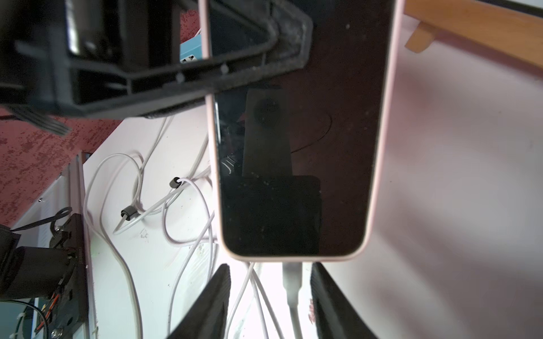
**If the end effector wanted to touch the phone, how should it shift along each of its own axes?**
right by 1.2 cm / up by 6.6 cm / forward by 1.7 cm

